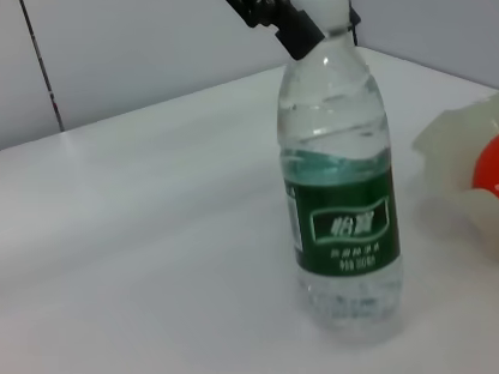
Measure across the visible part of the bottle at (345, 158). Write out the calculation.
Real size ≈ 5.8 cm
Edge pixels: (282, 165), (388, 154)
Size in the image = √((388 − 282)² + (165 − 154)²) = 107 px
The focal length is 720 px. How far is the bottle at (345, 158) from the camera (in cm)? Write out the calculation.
Distance from the camera = focal length × real size ÷ size in the image = 720 × 5.8 ÷ 107 = 39.0 cm
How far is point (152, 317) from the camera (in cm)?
48.1
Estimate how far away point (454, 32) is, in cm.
79.0
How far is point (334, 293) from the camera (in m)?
0.413
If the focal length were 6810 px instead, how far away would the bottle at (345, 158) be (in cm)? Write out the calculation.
Distance from the camera = focal length × real size ÷ size in the image = 6810 × 5.8 ÷ 107 = 369.1 cm
